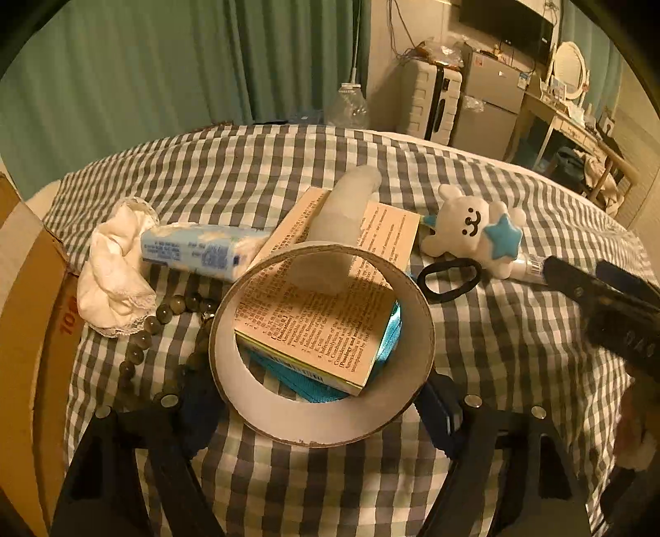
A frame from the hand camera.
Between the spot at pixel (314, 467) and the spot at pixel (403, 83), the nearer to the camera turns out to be the spot at pixel (314, 467).
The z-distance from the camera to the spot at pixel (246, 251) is 0.10 m.
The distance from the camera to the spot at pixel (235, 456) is 0.09 m.
